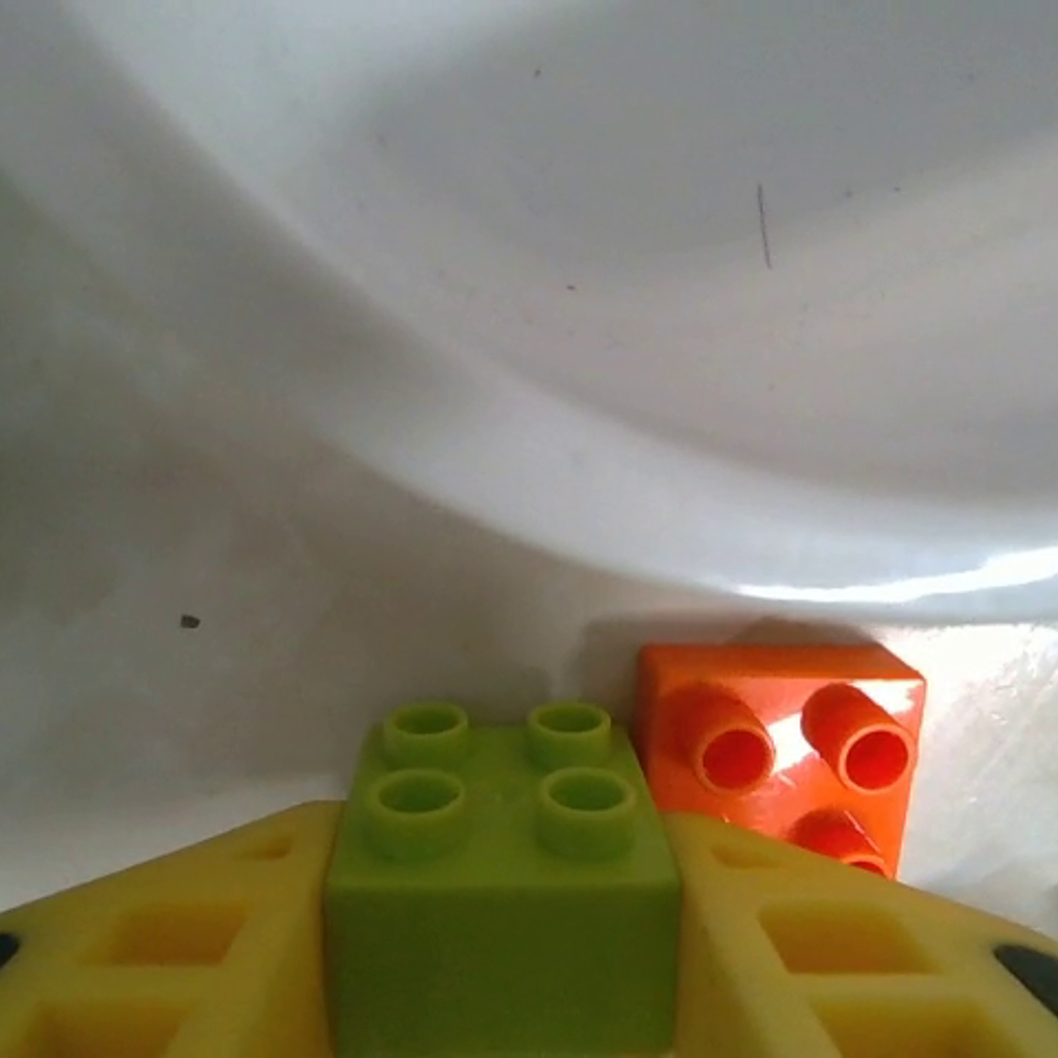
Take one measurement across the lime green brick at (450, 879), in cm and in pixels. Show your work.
Physical size ~ 3.0 cm
Edges: (327, 879), (677, 879)
Size in the image = 677 - 327 = 350 px
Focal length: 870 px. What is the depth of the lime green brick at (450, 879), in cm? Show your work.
Depth = focal length * physical size / size in the image = 870 * 3.0 / 350 = 7.5 cm
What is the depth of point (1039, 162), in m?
0.094
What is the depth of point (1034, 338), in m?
0.099
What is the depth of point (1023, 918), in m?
0.117
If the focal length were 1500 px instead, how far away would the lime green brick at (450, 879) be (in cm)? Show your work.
Depth = focal length * physical size / size in the image = 1500 * 3.0 / 350 = 12.9 cm
